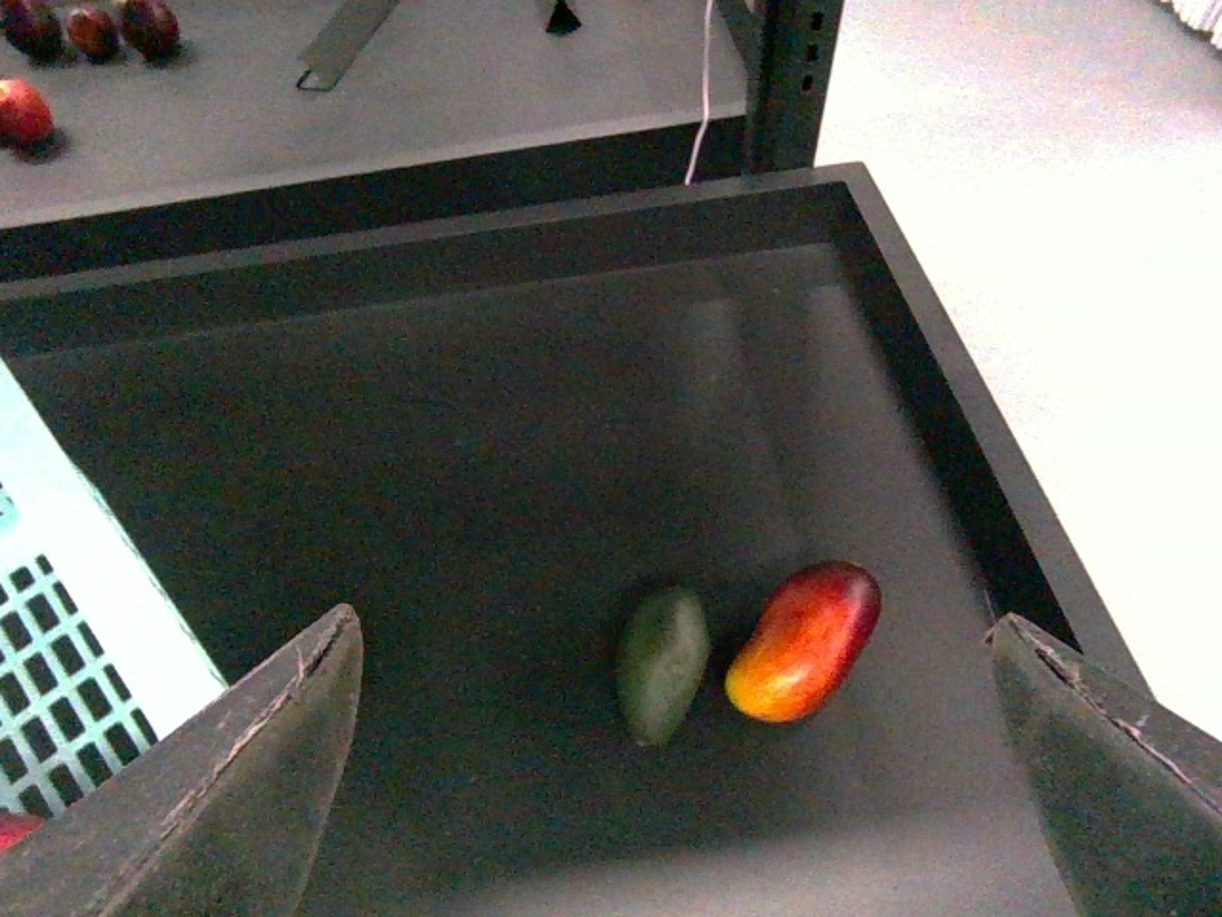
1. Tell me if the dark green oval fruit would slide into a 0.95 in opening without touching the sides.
No.
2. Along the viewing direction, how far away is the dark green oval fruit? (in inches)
I'd estimate 17.2 in.
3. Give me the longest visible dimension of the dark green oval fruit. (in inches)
About 3.7 in, I think.
